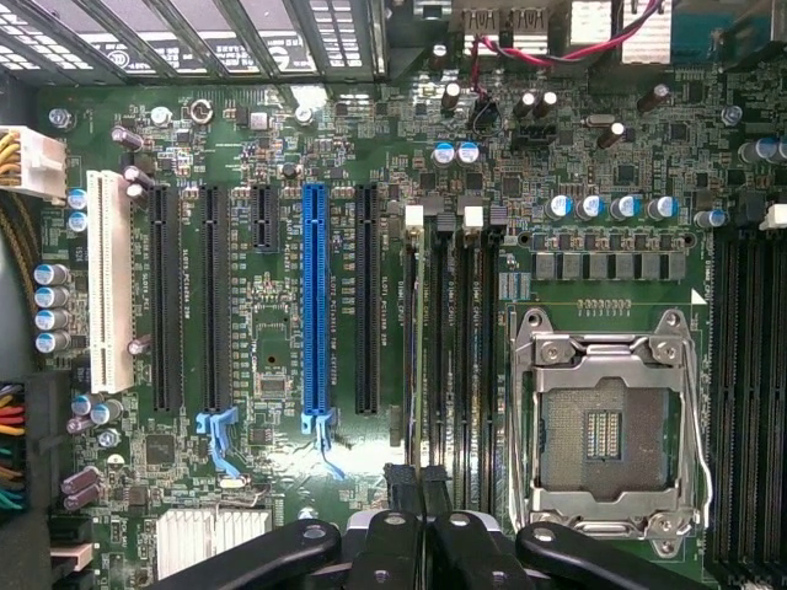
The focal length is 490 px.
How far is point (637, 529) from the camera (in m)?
0.195
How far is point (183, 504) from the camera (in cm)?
20.2
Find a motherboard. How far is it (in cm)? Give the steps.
Location: (424, 277)
Opposite edges: (57, 336), (709, 326)
Size in the image = sqrt((709 - 57)^2 + (336 - 326)^2) = 652 px
Real size: about 26.7 cm
Depth = focal length * real size / size in the image = 490 * 26.7 / 652 = 20.1 cm
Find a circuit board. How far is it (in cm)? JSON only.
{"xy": [605, 275], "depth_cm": 19.2}
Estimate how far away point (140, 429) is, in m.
0.201
